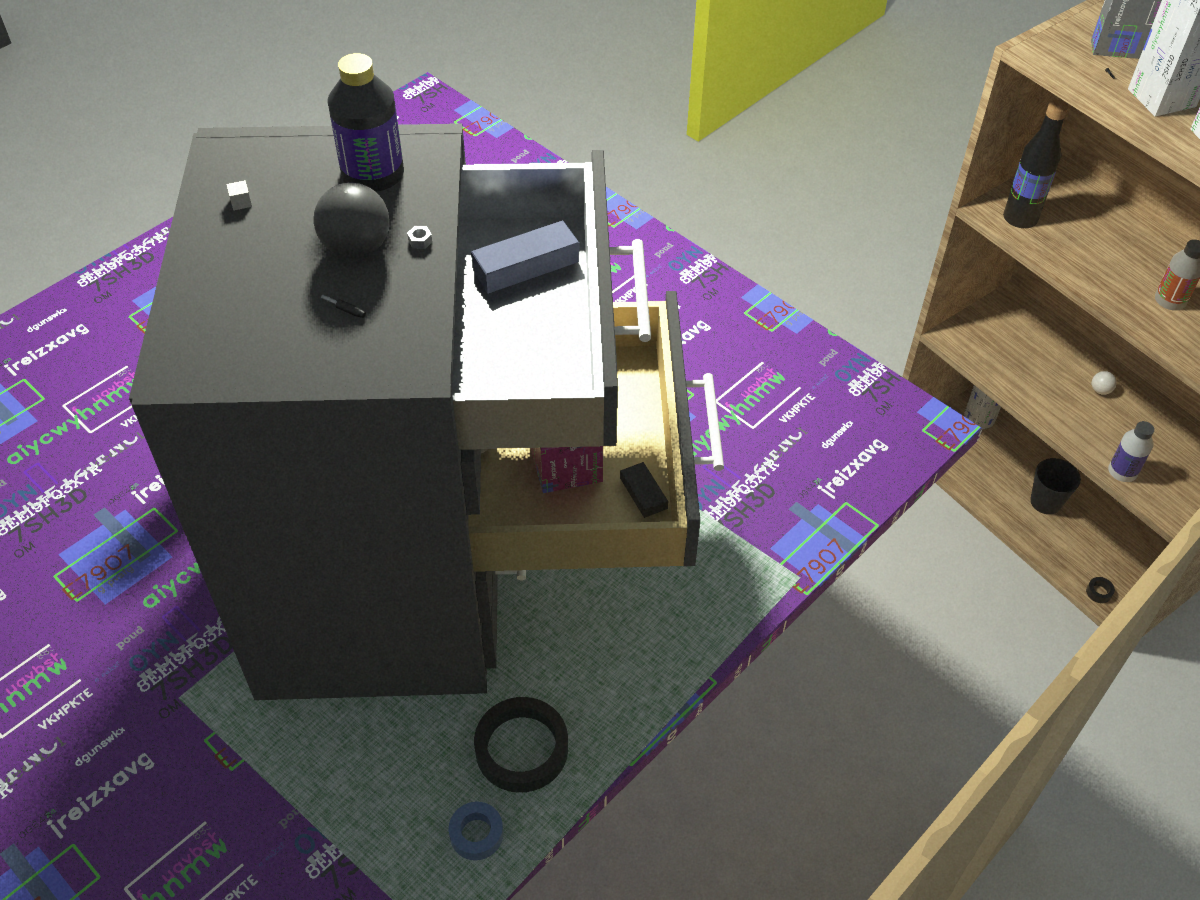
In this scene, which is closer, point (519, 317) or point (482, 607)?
point (519, 317)

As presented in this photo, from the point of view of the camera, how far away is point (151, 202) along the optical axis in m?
3.234

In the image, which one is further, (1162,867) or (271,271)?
(1162,867)

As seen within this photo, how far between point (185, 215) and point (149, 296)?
704 mm

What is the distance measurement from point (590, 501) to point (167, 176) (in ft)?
7.570

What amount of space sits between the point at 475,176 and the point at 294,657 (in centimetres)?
54.6

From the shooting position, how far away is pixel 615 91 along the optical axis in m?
3.527

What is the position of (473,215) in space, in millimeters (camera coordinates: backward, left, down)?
(-1368, 132, -244)

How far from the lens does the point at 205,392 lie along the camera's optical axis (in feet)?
3.581

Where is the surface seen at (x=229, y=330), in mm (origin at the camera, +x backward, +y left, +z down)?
(-1136, 320, -103)

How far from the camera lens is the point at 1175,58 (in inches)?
73.07

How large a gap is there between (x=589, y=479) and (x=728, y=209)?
77.45 inches

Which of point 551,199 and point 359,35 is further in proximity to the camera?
point 359,35

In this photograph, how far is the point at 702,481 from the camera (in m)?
1.684

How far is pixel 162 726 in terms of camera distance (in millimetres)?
1464

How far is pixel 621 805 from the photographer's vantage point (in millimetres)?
2273

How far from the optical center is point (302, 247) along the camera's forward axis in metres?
1.202
